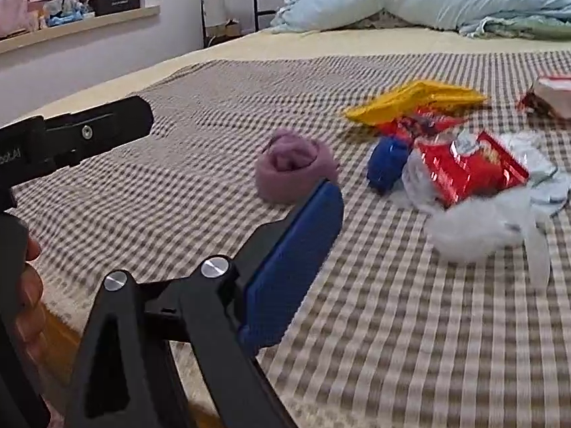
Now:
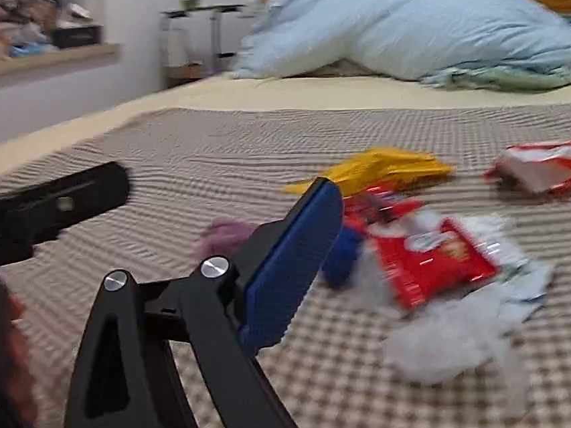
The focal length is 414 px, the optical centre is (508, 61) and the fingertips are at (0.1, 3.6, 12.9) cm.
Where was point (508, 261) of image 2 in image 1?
[537, 169]
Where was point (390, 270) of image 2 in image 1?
[433, 173]
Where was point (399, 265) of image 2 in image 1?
[441, 169]
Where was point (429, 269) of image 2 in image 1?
[467, 172]
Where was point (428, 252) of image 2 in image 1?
[467, 157]
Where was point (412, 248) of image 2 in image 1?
[453, 154]
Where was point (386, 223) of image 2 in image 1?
[429, 136]
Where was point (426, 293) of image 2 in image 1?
[464, 192]
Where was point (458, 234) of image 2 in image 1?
[493, 145]
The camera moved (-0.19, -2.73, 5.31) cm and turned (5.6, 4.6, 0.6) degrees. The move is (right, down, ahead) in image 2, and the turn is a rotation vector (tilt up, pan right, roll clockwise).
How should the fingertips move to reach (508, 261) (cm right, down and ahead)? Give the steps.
Match in image 1: (537, 169)
Lens distortion: too large to triangulate
Estimated depth ≈ 31.3 cm
Right of the camera ≈ 0.0 cm
Down from the camera ≈ 16.5 cm
Offset = (right, down, depth) − fingertips = (0.0, 16.5, 31.3) − (0.1, 3.6, 12.9) = (-0.1, 12.9, 18.4) cm
Would the fingertips close on that exact spot? no
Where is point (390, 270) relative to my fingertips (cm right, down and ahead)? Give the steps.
Match in image 1: (433, 173)
Lens distortion: too large to triangulate
Estimated depth ≈ 26.9 cm
Right of the camera ≈ -8.7 cm
Down from the camera ≈ 15.5 cm
Offset = (right, down, depth) − fingertips = (-8.7, 15.5, 26.9) − (0.1, 3.6, 12.9) = (-8.8, 11.9, 14.0) cm
Would the fingertips close on that exact spot? no
